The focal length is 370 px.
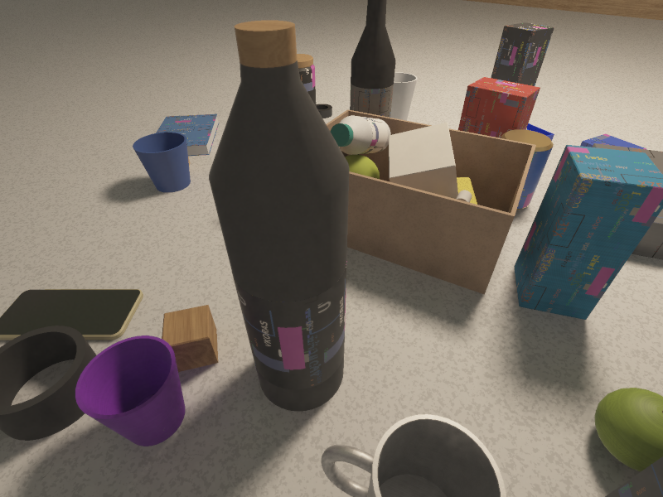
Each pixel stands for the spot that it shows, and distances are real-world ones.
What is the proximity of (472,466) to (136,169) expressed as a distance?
74.1 cm

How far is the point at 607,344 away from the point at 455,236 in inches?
7.88

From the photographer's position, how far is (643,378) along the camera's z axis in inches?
14.67

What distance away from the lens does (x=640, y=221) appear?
342 mm

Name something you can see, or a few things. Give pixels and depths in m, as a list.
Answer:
- phone [73,311]: 0.434 m
- bottle [284,221]: 0.207 m
- mug [420,462]: 0.286 m
- cube [191,337]: 0.360 m

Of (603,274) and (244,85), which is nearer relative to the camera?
(244,85)

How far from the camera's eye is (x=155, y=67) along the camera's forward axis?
1.307 m

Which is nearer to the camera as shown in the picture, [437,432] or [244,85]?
[244,85]

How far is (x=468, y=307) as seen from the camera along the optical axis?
446 millimetres

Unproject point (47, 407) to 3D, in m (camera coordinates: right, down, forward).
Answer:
(-0.244, 0.137, 0.316)

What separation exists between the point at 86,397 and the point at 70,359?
0.133 m

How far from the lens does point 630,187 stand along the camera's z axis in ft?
1.069

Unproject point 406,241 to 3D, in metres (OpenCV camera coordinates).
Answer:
(0.097, -0.009, 0.475)

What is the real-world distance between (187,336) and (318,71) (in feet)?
3.718

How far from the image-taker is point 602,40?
161.4 centimetres

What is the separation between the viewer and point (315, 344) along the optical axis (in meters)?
0.288

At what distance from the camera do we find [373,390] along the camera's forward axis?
0.365 meters

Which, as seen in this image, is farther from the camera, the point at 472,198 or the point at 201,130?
the point at 201,130
